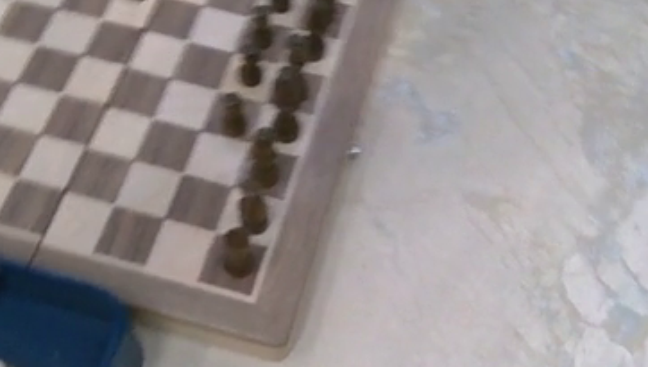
Input: Give the depth of pixel (586, 188) relative to the camera. Tell me briefly.
Output: Looks like 48.3 cm.
Input: Give the depth of pixel (459, 106) relative to the camera. Tell me briefly.
Output: Looks like 51.1 cm.
Input: Give the depth of pixel (310, 54) relative to the camera. Tell me briefly.
Output: Looks like 48.4 cm.
Input: Give the depth of pixel (197, 201) relative to the camera. Tell me briefly.
Output: Looks like 43.3 cm.
Input: Give the depth of pixel (79, 15) relative to the camera. Tell me briefly.
Output: Looks like 49.8 cm.
Input: Give the depth of pixel (573, 4) relative to the camera. Tell me briefly.
Output: Looks like 56.5 cm.
Input: How far is pixel (647, 273) from where the picture was taken? Tell me briefly.
Output: Estimated at 45.4 cm.
